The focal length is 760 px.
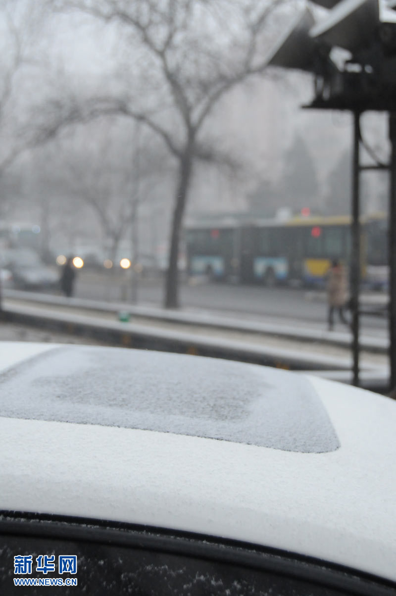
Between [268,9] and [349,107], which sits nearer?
[349,107]

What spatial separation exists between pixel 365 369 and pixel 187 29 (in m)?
12.7

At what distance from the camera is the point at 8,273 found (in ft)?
122

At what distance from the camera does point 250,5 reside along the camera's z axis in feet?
61.8

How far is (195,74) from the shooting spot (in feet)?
63.0

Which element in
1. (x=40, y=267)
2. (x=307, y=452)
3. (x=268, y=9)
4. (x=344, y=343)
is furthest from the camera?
(x=40, y=267)

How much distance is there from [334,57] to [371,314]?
2.16 meters

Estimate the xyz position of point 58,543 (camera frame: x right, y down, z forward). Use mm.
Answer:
(-255, 447, 1392)

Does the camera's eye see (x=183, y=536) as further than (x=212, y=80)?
No

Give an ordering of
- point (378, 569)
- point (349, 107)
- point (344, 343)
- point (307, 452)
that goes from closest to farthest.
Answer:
1. point (378, 569)
2. point (307, 452)
3. point (349, 107)
4. point (344, 343)

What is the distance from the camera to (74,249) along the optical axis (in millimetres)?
63062

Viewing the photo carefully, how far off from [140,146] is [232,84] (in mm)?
14329

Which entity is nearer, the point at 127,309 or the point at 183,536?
the point at 183,536

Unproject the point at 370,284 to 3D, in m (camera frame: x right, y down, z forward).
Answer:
(7.50, -0.57, 33.28)

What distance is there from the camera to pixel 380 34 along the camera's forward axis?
5523mm

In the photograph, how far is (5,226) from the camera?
6119 cm

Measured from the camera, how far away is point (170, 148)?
69.2 ft

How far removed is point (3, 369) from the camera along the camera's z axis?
219cm

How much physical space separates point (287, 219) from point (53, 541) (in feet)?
128

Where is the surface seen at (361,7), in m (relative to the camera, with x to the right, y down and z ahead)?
(1.13, -2.02, 5.30)

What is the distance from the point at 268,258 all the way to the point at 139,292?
7.57 m

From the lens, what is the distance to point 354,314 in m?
6.58

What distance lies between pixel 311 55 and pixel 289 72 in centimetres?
1455
